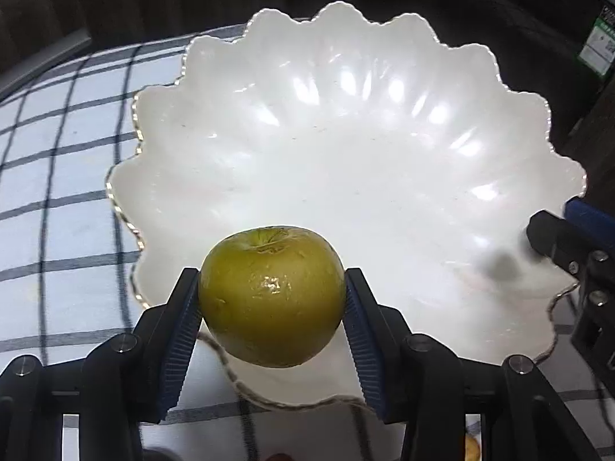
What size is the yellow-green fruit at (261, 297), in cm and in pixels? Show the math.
True size ≈ 4.3 cm
Opposite edges: (199, 297), (344, 297)
Size in pixels = 344 - 199 = 145 px
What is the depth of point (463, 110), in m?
0.246
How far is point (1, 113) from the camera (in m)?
0.299
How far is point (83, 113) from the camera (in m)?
0.292
